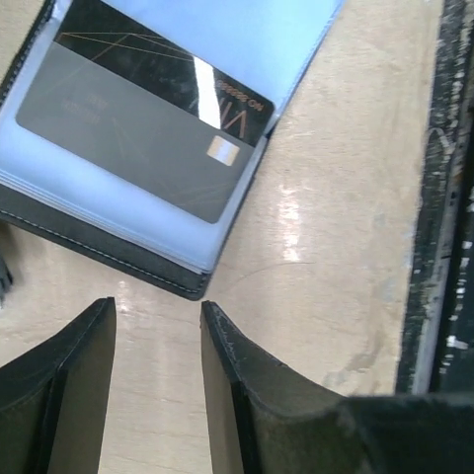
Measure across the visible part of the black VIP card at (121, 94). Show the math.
Real size ≈ 8.6 cm
Edges: (46, 56), (249, 160)
Apparent size = √((249 − 46)² + (160 − 56)²) = 228 px
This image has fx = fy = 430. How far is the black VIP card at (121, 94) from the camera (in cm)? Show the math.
Depth = focal length × real size ÷ apparent size = 430 × 8.6 ÷ 228 = 16.2 cm
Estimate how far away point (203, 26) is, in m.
0.162
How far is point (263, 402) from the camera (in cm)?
6.6
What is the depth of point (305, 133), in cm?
18.4
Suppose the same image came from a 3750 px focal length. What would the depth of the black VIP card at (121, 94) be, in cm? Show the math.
Depth = focal length × real size ÷ apparent size = 3750 × 8.6 ÷ 228 = 141.4 cm
